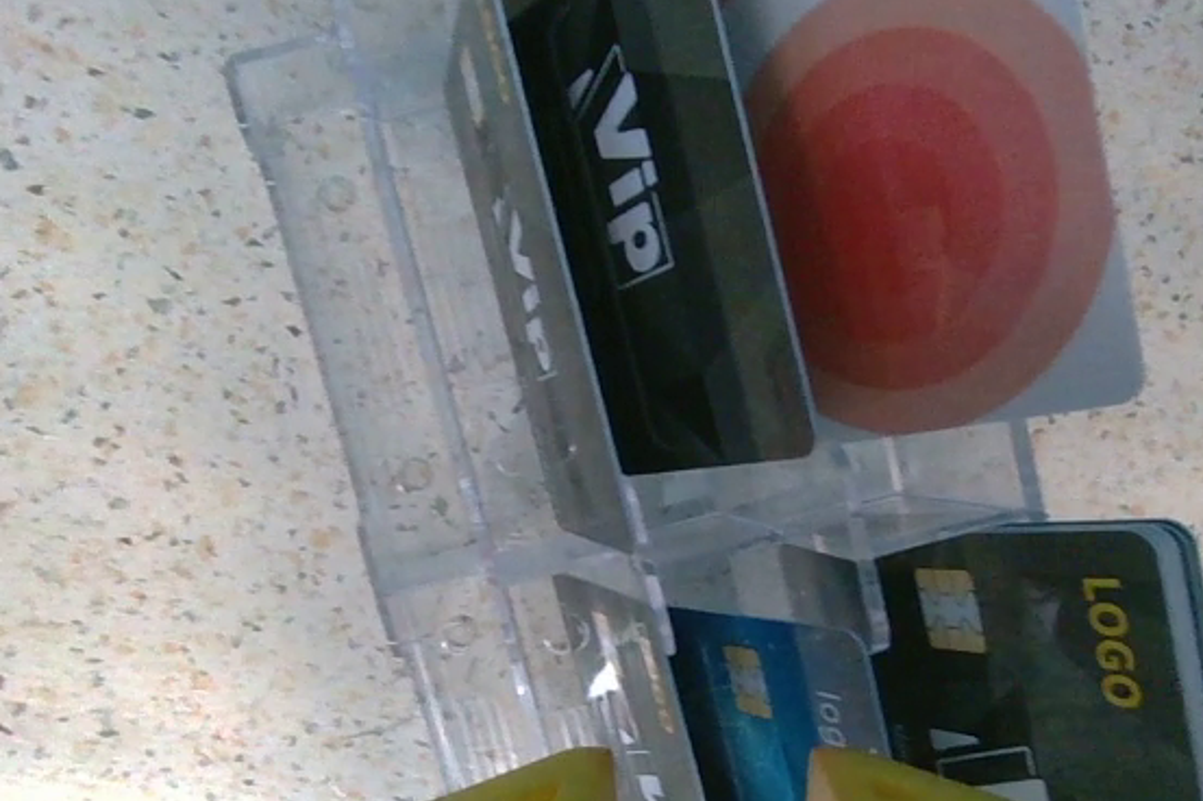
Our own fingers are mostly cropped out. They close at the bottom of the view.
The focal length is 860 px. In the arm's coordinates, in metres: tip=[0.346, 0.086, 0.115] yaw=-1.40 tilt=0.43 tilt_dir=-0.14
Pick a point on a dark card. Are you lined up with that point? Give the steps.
Dark card: at (1067, 695)
Going straight down, the gripper lands at: (673, 680)
Offset right in the picture ≈ 0.042 m
Offset up in the picture ≈ 0.009 m
Picture right, in the arm's axes = (cos(yaw), sin(yaw)) = (cos(-1.40), sin(-1.40)) = (0.170, -0.985)
Picture up, in the arm's axes = (-sin(yaw), cos(yaw)) = (0.985, 0.170)
Move = offset right × picture right + offset up × picture up = 0.042 × (0.170, -0.985) + 0.009 × (0.985, 0.170) = (0.016, -0.040) m
New position = tip + move = (0.346, 0.086) + (0.016, -0.040) = (0.362, 0.046) m
Length of the move = √(0.016² + (-0.040)²) = 0.043 m
Lined up (within 0.02 m)? 0.043 ≥ 0.02, so no
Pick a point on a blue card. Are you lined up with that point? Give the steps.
Blue card: at (762, 758)
Going straight down, the gripper lands at: (673, 680)
Offset right in the picture ≈ 0.013 m
Offset up in the picture ≈ -0.009 m
Picture right, in the arm's axes = (cos(yaw), sin(yaw)) = (cos(-1.40), sin(-1.40)) = (0.170, -0.985)
Picture up, in the arm's axes = (-sin(yaw), cos(yaw)) = (0.985, 0.170)
Move = offset right × picture right + offset up × picture up = 0.013 × (0.170, -0.985) + (-0.009) × (0.985, 0.170) = (-0.007, -0.014) m
New position = tip + move = (0.346, 0.086) + (-0.007, -0.014) = (0.339, 0.072) m
Length of the move = √((-0.007)² + (-0.014)²) = 0.016 m
Lined up (within 0.02 m)? 0.016 < 0.02, so yes
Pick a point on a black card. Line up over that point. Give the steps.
Black card: at (653, 227)
Going straight down, the gripper lands at: (673, 680)
Offset right in the picture ≈ -0.004 m
Offset up in the picture ≈ 0.068 m
Picture right, in the arm's axes = (cos(yaw), sin(yaw)) = (cos(-1.40), sin(-1.40)) = (0.170, -0.985)
Picture up, in the arm's axes = (-sin(yaw), cos(yaw)) = (0.985, 0.170)
Move = offset right × picture right + offset up × picture up = -0.004 × (0.170, -0.985) + 0.068 × (0.985, 0.170) = (0.066, 0.015) m
New position = tip + move = (0.346, 0.086) + (0.066, 0.015) = (0.412, 0.101) m
Length of the move = √(0.066² + 0.015²) = 0.068 m
Lined up to begin with (within 0.02 m)? 0.068 ≥ 0.02, so no
